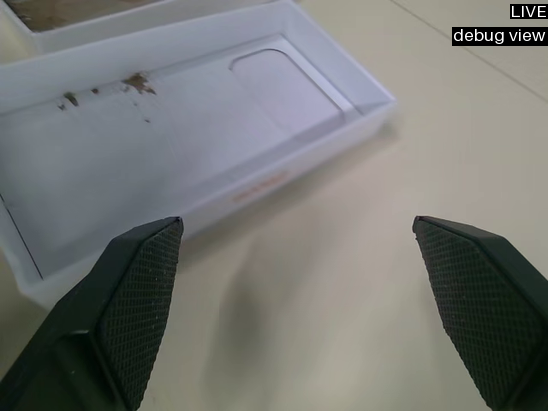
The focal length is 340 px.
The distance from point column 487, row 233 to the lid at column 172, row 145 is fourteen centimetres.
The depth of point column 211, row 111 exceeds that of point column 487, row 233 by eleven centimetres.
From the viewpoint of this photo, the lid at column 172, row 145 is seventeen centimetres away.
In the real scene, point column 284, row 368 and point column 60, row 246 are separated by ten centimetres, point to point.
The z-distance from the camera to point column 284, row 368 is thirteen centimetres.
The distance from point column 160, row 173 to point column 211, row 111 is five centimetres.
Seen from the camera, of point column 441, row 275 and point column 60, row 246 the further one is point column 60, row 246.
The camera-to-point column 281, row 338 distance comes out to fourteen centimetres.
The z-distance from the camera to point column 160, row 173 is sixteen centimetres.
